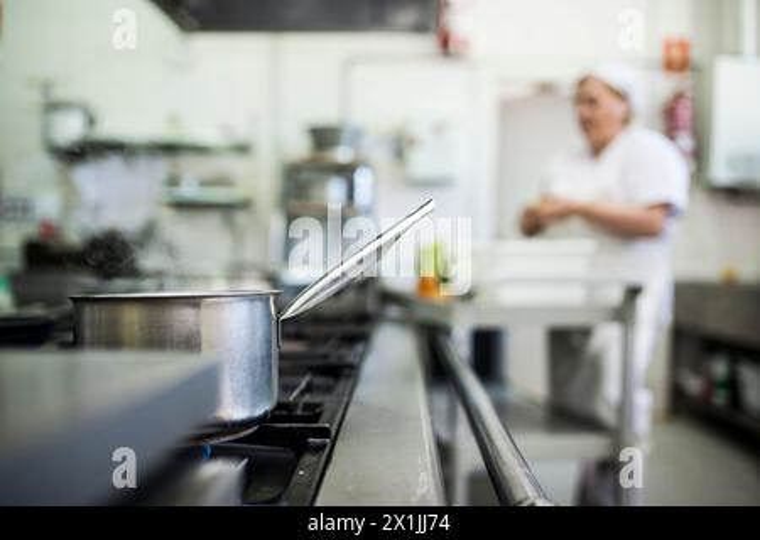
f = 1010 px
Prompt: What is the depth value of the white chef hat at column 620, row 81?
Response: 372.7 centimetres

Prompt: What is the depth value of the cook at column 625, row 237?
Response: 359.8 centimetres

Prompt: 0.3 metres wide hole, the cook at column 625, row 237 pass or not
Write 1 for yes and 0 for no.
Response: 0

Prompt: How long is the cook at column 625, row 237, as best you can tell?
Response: 161.8 centimetres

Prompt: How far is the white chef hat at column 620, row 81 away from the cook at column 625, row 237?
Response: 59.2 centimetres

